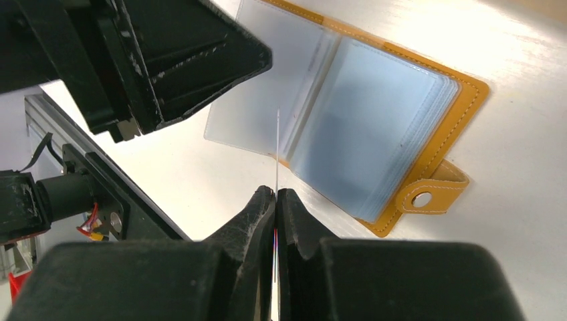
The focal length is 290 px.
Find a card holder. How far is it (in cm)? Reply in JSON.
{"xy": [426, 178], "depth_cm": 15.2}
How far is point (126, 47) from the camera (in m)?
0.11
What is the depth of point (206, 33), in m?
0.14
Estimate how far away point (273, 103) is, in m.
0.22
